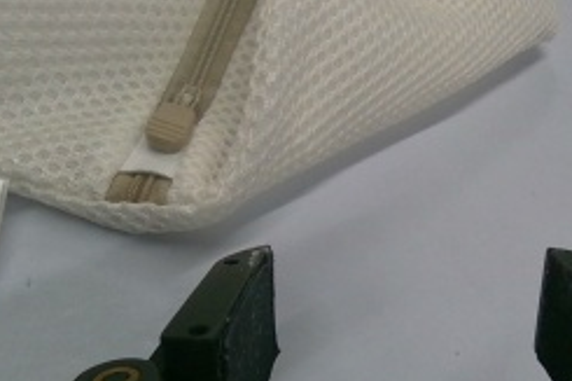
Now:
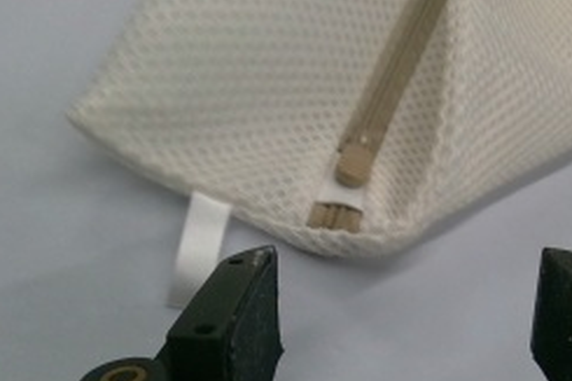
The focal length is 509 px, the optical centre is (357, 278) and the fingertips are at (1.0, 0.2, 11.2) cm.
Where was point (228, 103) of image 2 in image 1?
out of view
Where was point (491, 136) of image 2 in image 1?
[326, 84]
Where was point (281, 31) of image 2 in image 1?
out of view
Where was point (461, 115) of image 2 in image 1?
[275, 59]
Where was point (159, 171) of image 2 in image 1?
out of view
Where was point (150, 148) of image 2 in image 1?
out of view
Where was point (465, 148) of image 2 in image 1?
[290, 98]
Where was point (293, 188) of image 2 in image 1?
[87, 157]
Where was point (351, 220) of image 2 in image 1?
[159, 191]
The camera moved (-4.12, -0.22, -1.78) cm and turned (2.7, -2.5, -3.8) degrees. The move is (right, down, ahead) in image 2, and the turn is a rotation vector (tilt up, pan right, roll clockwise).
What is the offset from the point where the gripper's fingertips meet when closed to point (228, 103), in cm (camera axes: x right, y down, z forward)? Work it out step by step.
In image 1: out of view, so can't triangulate
Depth ≈ 14.7 cm
Right of the camera = (x − centre x) × depth ÷ focal length = (228 − 357) × 14.7 ÷ 509 = -3.7 cm
Down from the camera = (y − centre y) × depth ÷ focal length = (103 − 278) × 14.7 ÷ 509 = -5.1 cm
Offset = (right, down, depth) − fingertips = (-3.7, -5.1, 14.7) − (1.0, 0.2, 11.2) = (-4.7, -5.3, 3.5) cm
Between the fingers? no
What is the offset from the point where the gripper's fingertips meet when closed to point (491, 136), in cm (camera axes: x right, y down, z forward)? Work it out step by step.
In image 1: (326, 84)
Lens distortion: small
Corrected for the turn = (326, 84) rotated by (-2.7, 2.5, 3.8) degrees = (360, 110)
Disparity in x = 360 − 491 = -131 px
Pixels from centre = 360 − 357 = 3 px
Depth = (focal length × move right − pixels from centre × move ahead) ÷ disparity = (509 × (-4.12) − 3 × (-1.78)) ÷ (-131) = (-2097.08 − (-5.34)) ÷ (-131) = -2091.74 ÷ (-131) = 16.0 cm
Right of the camera = (x − centre x) × depth ÷ focal length = (491 − 357) × 16.0 ÷ 509 = 4.2 cm
Down from the camera = (y − centre y) × depth ÷ focal length = (136 − 278) × 16.0 ÷ 509 = -4.5 cm
Offset = (right, down, depth) − fingertips = (4.2, -4.5, 16.0) − (1.0, 0.2, 11.2) = (3.2, -4.7, 4.8) cm
Between the fingers? no
